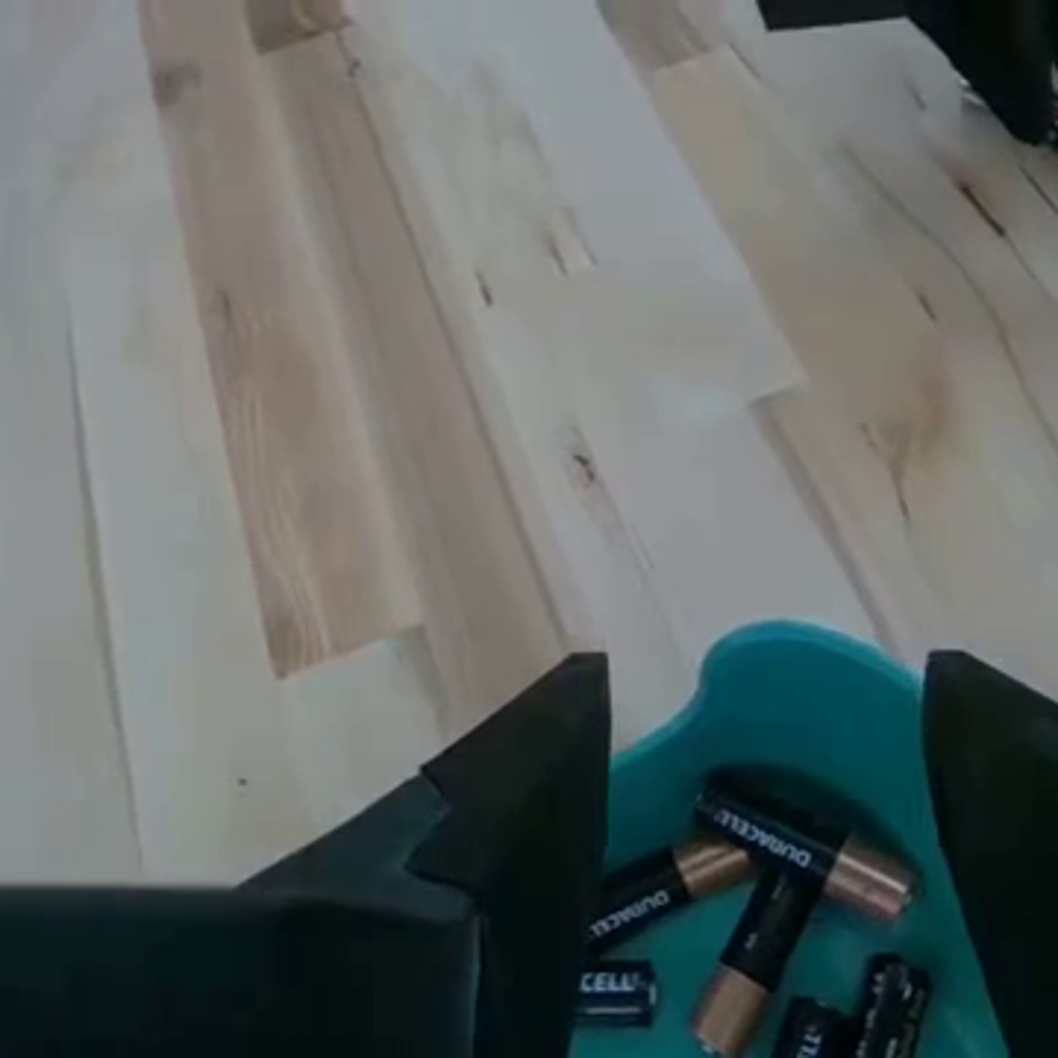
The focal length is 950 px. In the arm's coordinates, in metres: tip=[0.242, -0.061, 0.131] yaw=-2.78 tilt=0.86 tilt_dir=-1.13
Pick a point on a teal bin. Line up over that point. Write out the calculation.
Teal bin: at (809, 703)
Spot straight below the gripper: (769, 867)
Offset right in the image ≈ 0.009 m
Offset up in the image ≈ 0.024 m
Image right, in the arm's axes = (cos(yaw), sin(yaw)) = (cos(-2.78), sin(-2.78)) = (-0.935, -0.354)
Image up, in the arm's axes = (-sin(yaw), cos(yaw)) = (0.354, -0.935)
Move = offset right * image right + offset up * image up = 0.009 * (-0.935, -0.354) + 0.024 * (0.354, -0.935) = (0.000, -0.026) m
Goal = tip + move = (0.242, -0.061) + (0.000, -0.026) = (0.242, -0.087) m
Distance to move = sqrt(0.000^2 + (-0.026)^2) = 0.026 m
Lined up already (within 0.02 m)? 0.026 >= 0.02, so no
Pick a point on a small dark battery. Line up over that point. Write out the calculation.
Small dark battery: at (618, 997)
Spot straight below the gripper: (769, 867)
Offset right in the image ≈ -0.035 m
Offset up in the image ≈ -0.026 m
Image right, in the arm's axes = (cos(yaw), sin(yaw)) = (cos(-2.78), sin(-2.78)) = (-0.935, -0.354)
Image up, in the arm's axes = (-sin(yaw), cos(yaw)) = (0.354, -0.935)
Move = offset right * image right + offset up * image up = -0.035 * (-0.935, -0.354) + (-0.026) * (0.354, -0.935) = (0.024, 0.037) m
Goal = tip + move = (0.242, -0.061) + (0.024, 0.037) = (0.266, -0.024) m
Distance to move = sqrt(0.024^2 + 0.037^2) = 0.044 m
Lined up already (within 0.02 m)? 0.044 >= 0.02, so no
